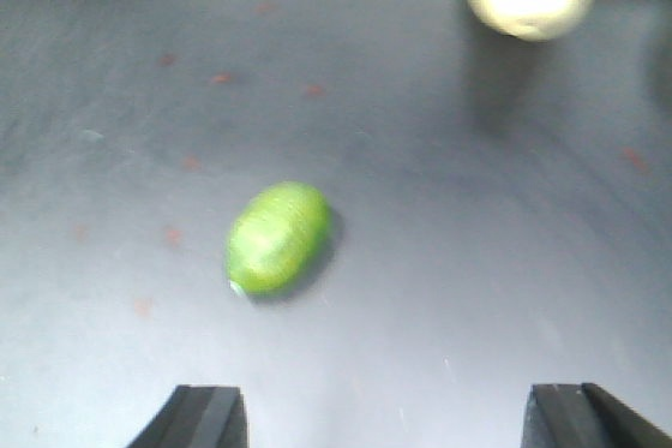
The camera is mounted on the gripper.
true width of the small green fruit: 5 cm.
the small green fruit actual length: 8 cm.
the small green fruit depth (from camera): 37 cm.
